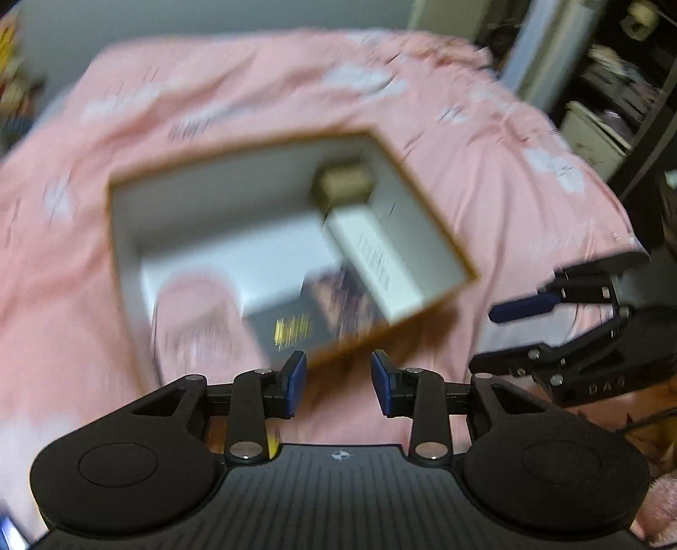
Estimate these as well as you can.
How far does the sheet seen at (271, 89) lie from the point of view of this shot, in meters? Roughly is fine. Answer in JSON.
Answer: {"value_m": 0.47}
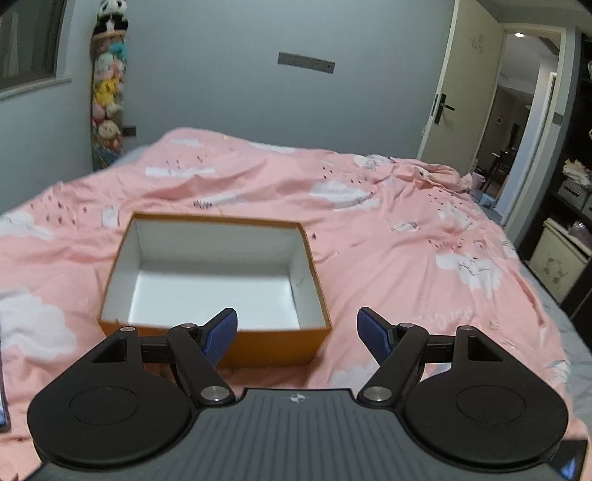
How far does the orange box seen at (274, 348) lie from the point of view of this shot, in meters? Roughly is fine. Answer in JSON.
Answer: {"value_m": 0.33}
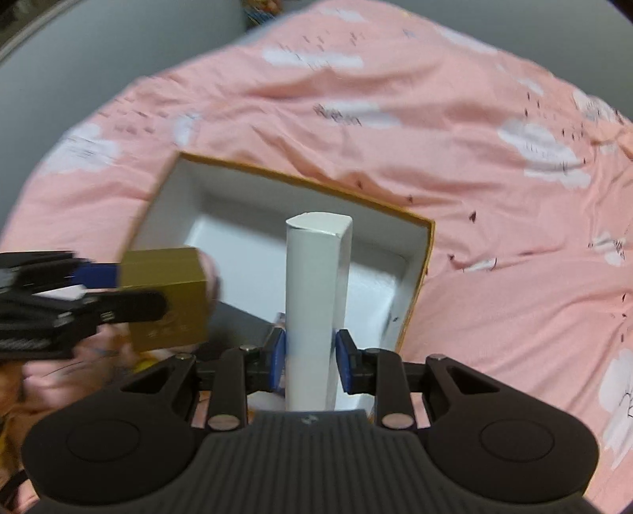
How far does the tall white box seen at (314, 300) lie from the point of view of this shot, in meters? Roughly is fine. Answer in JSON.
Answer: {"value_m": 0.13}
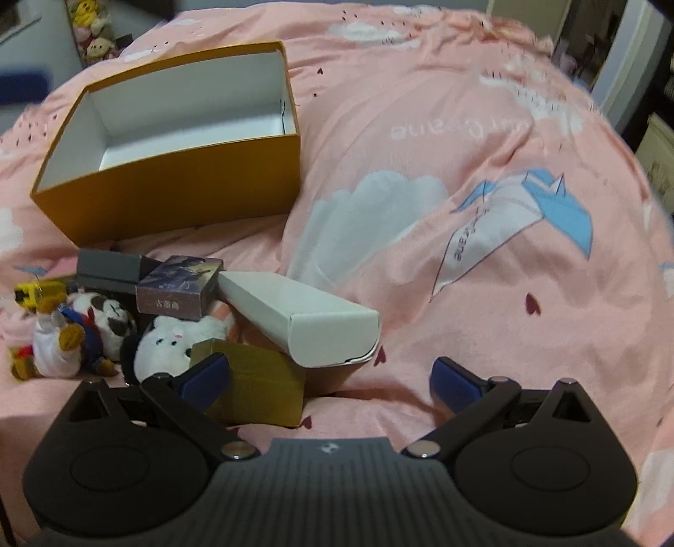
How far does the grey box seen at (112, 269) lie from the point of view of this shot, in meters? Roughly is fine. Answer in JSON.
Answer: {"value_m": 0.21}
